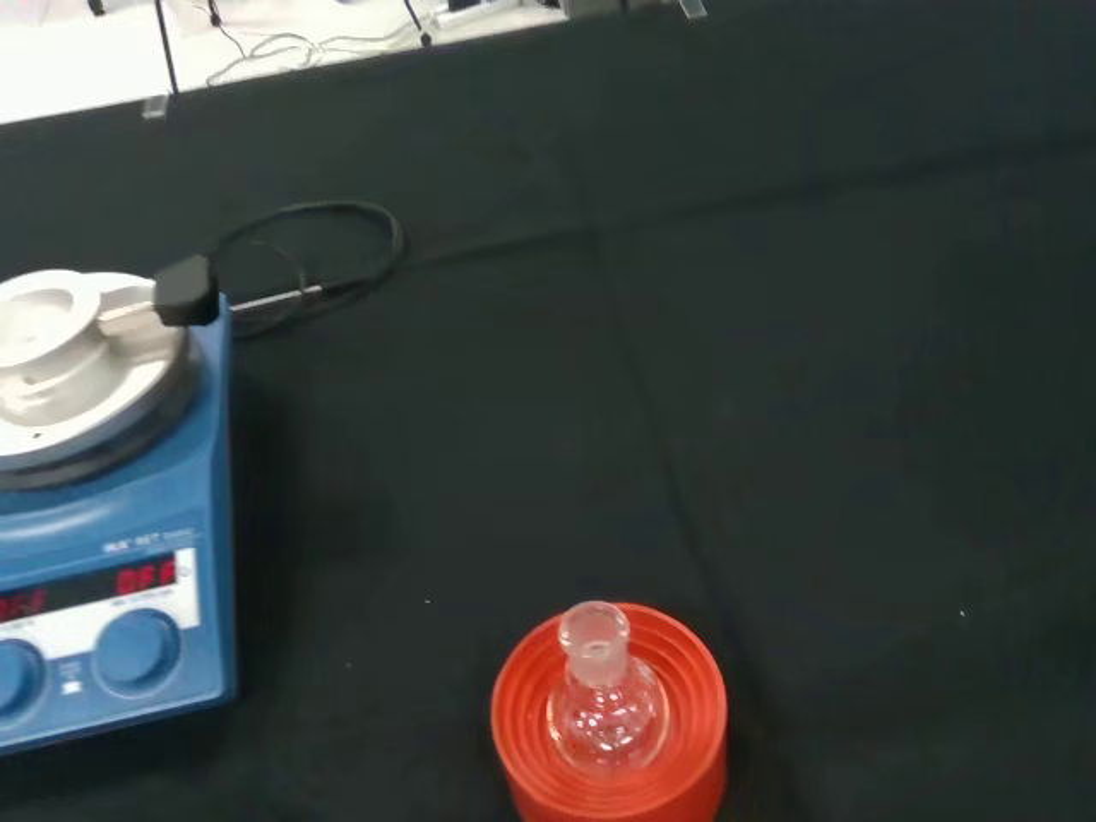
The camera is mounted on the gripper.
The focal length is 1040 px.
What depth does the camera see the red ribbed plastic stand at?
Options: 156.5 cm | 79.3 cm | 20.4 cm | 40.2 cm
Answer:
40.2 cm
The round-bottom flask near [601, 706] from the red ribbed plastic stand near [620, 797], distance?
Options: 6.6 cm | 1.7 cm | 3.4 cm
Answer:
3.4 cm
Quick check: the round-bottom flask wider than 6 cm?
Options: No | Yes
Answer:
No
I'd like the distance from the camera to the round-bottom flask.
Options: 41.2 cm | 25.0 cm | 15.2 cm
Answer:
41.2 cm
